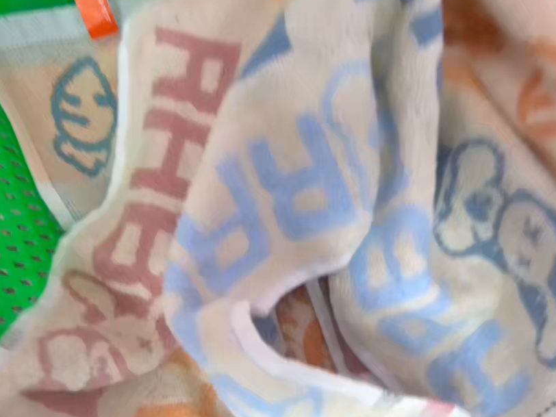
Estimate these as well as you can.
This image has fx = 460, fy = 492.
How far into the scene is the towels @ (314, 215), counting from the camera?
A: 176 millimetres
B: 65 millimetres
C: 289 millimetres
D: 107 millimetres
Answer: A
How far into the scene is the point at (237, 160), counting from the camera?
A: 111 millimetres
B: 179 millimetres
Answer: B
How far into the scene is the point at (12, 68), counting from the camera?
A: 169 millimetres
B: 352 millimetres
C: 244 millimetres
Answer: C
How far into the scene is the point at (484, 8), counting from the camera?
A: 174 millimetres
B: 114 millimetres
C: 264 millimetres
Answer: A
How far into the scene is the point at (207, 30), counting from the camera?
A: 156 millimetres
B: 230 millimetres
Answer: B
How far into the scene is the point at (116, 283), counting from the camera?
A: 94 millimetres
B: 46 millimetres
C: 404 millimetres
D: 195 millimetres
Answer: D
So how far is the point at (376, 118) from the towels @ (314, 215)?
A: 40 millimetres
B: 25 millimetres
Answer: A
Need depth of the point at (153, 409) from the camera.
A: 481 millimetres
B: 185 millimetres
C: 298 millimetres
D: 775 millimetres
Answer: B
